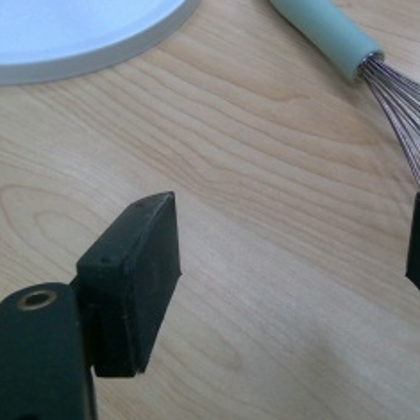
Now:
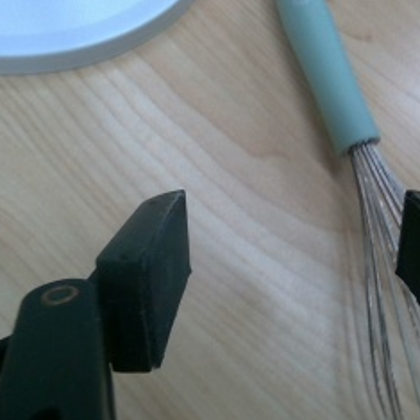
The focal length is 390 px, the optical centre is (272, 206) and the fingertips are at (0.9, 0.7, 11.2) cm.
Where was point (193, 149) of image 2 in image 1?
[222, 104]
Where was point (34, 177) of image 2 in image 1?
[90, 147]
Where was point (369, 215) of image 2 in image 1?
[399, 126]
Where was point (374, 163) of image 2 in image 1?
[389, 74]
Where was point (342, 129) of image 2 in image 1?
[344, 53]
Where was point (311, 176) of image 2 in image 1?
[333, 107]
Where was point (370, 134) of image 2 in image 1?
[373, 49]
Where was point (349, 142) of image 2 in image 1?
[354, 62]
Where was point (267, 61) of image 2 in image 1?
[268, 34]
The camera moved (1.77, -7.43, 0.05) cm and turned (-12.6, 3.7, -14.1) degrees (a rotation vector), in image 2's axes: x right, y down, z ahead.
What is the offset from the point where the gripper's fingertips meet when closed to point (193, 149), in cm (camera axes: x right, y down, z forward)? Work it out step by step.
Same point in image 1: (222, 104)
Lens distortion: small
With the camera's turn undone = (222, 104) rotated by (12.6, -3.7, 14.1) degrees = (231, -9)
Parallax in y = -9 - 149 = -158 px
Pixels from centre = -9 - 206 = -215 px
Depth = (focal length * move down - pixels from centre * move ahead) / parallax = (390 * (-7.43) - (-215) * 0.05) / (-158) = (-2897.7 - (-10.75)) / (-158) = -2886.95 / (-158) = 18.3 cm
Right of the camera = (x - centre x) * depth / focal length = (193 - 272) * 18.3 / 390 = -3.7 cm
Down from the camera = (y - centre y) * depth / focal length = (149 - 206) * 18.3 / 390 = -2.7 cm
Offset = (right, down, depth) - fingertips = (-3.7, -2.7, 18.3) - (0.9, 0.7, 11.2) = (-4.6, -3.4, 7.1) cm
Is that point where the fingertips would close? no
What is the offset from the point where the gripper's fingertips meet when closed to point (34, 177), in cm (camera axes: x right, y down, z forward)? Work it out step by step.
Same point in image 1: (90, 147)
Lens distortion: small
With the camera's turn undone = (90, 147) rotated by (12.6, -3.7, 14.1) degrees = (77, 0)
Parallax in y = 0 - 177 = -177 px
Pixels from centre = 0 - 206 = -206 px
Depth = (focal length * move down - pixels from centre * move ahead) / parallax = (390 * (-7.43) - (-206) * 0.05) / (-177) = (-2897.7 - (-10.3)) / (-177) = -2887.4 / (-177) = 16.3 cm
Right of the camera = (x - centre x) * depth / focal length = (34 - 272) * 16.3 / 390 = -9.9 cm
Down from the camera = (y - centre y) * depth / focal length = (177 - 206) * 16.3 / 390 = -1.2 cm
Offset = (right, down, depth) - fingertips = (-9.9, -1.2, 16.3) - (0.9, 0.7, 11.2) = (-10.8, -1.9, 5.1) cm
Is that point where the fingertips would close? no
